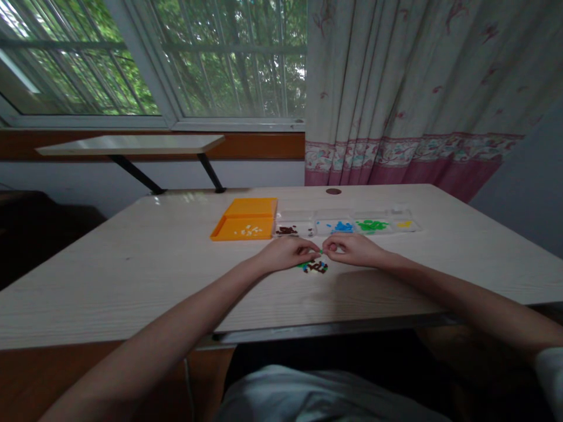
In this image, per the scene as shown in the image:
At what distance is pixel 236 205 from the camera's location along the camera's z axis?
0.536 m

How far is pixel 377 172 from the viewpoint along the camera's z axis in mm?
768

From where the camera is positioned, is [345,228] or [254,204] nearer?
[345,228]

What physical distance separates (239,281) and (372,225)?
1.072 feet

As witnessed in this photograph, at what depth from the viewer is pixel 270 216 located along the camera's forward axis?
1.593 ft

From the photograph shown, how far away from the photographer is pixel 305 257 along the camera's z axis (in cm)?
32.3

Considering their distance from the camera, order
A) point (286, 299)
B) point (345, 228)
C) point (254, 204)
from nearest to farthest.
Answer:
point (286, 299) → point (345, 228) → point (254, 204)

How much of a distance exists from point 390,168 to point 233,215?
700 millimetres

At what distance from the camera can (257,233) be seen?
0.435m

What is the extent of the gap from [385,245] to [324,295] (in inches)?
7.54

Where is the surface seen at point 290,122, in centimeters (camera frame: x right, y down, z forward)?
(4.1, -49.2, 74.0)

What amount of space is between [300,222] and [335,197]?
0.615ft

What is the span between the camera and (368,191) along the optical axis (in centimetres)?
57.9

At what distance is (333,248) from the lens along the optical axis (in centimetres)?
33.9

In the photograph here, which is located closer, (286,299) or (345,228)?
(286,299)

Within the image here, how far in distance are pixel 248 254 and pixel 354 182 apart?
2.079 feet

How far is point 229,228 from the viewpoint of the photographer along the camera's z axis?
0.454 meters

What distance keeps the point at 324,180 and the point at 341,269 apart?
22.25 inches

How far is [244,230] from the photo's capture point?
0.445 metres

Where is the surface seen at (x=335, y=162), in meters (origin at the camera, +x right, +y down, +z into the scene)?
(0.218, -0.259, 0.688)

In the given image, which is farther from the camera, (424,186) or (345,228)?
(424,186)

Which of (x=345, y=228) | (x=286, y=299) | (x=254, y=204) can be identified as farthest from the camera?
(x=254, y=204)

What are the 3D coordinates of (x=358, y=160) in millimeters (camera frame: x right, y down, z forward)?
(314, -276, 692)
